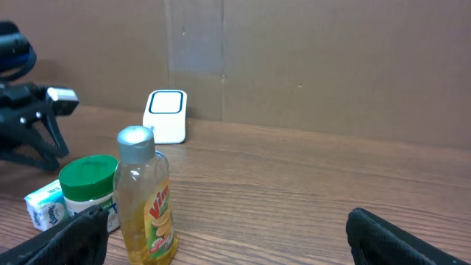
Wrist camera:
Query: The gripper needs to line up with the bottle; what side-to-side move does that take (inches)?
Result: left 3.3 inches
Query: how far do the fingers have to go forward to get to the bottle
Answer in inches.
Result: 4.0 inches
